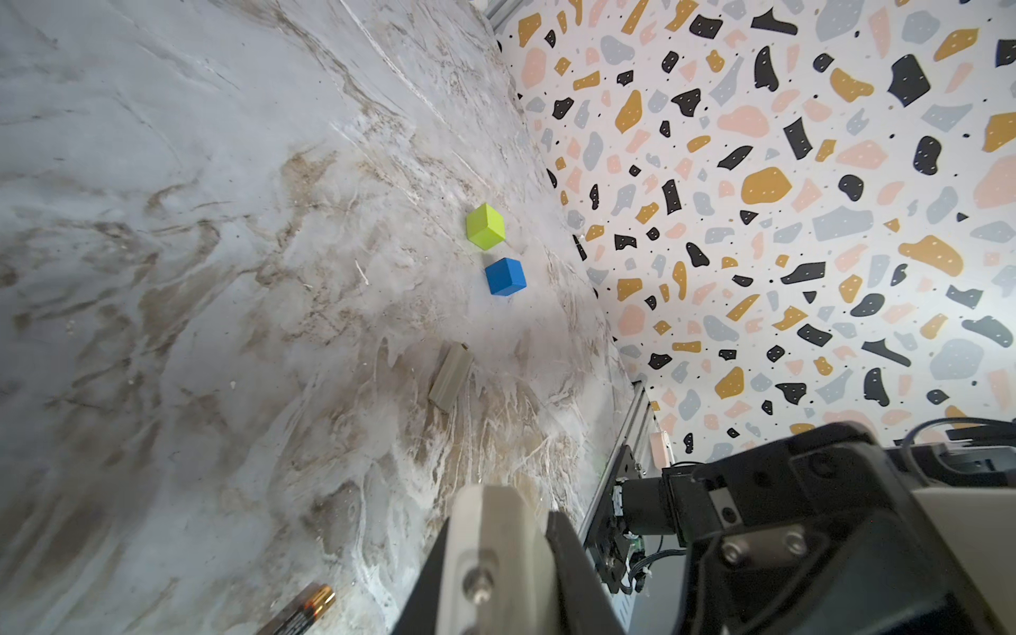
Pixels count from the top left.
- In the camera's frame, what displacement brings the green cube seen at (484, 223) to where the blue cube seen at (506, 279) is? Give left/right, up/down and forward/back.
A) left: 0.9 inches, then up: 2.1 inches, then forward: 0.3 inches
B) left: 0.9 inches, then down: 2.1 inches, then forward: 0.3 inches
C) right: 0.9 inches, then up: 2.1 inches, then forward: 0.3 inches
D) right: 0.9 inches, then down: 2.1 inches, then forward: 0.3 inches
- D
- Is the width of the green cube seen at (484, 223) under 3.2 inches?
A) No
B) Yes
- B
